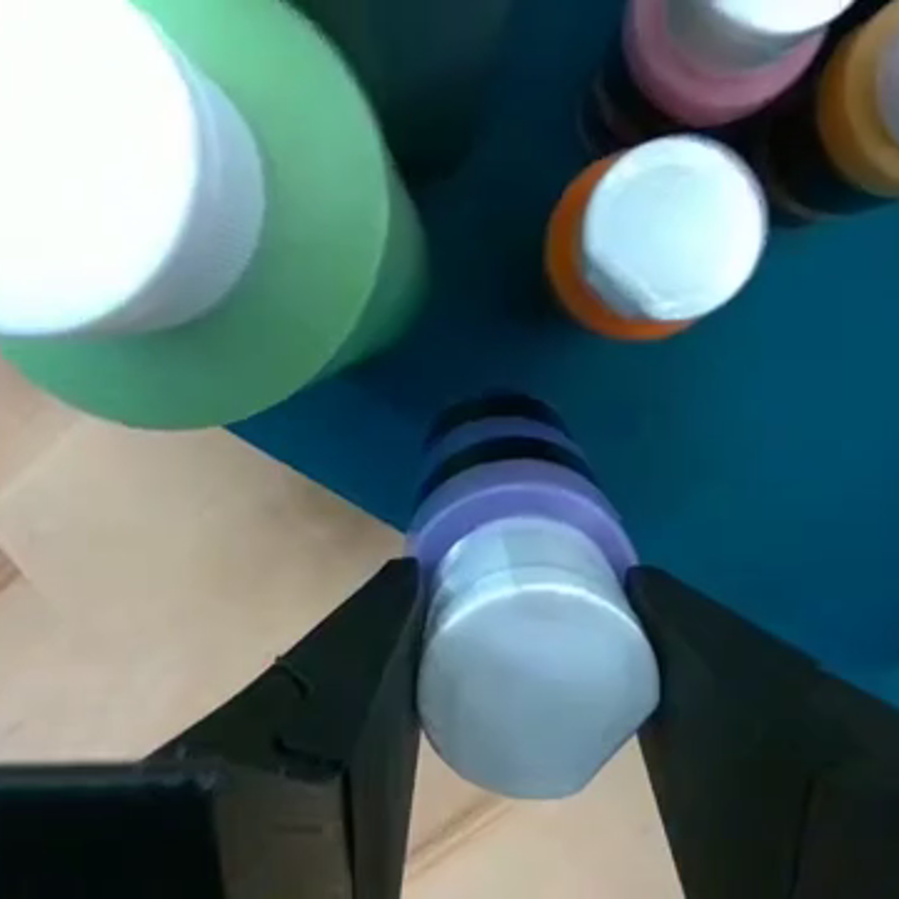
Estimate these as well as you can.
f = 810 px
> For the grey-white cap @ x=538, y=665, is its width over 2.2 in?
no
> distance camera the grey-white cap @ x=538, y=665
I'd estimate 8.6 cm.
